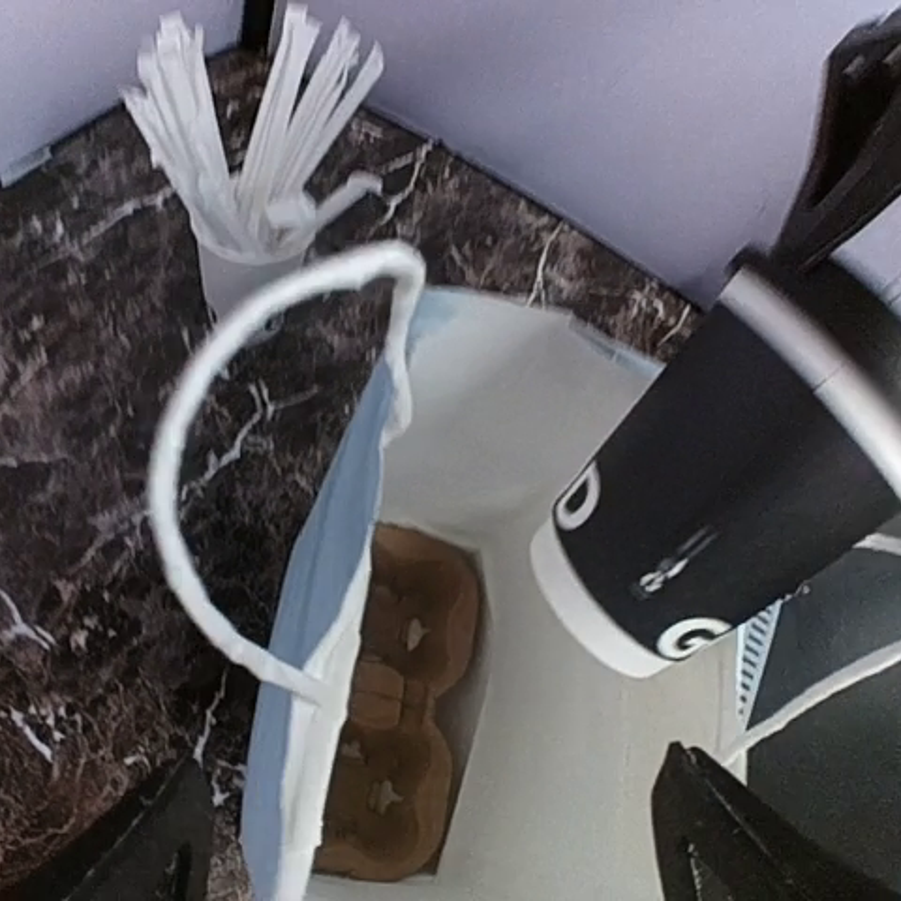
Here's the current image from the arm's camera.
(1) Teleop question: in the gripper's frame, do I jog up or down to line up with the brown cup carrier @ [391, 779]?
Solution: Down.
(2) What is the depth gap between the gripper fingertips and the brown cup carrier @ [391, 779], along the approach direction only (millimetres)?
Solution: About 177 mm.
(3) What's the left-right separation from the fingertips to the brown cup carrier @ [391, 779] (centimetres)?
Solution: Left: 2 cm.
